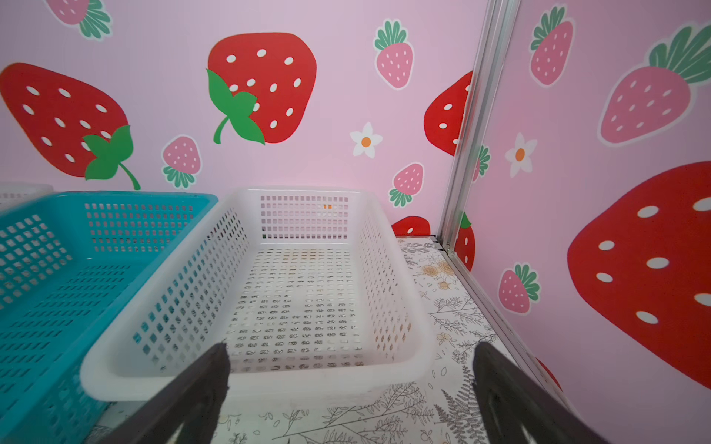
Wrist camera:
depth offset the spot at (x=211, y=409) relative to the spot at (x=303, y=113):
-37.2cm
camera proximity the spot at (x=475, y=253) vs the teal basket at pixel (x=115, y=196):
the teal basket at pixel (x=115, y=196)
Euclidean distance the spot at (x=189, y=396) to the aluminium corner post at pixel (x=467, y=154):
52.5cm
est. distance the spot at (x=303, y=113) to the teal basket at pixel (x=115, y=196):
33.1cm
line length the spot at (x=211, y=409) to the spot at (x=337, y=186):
45.0cm
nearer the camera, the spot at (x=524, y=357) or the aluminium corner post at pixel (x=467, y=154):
the spot at (x=524, y=357)
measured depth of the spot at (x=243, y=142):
46.4cm
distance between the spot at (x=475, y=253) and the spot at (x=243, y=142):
49.2cm
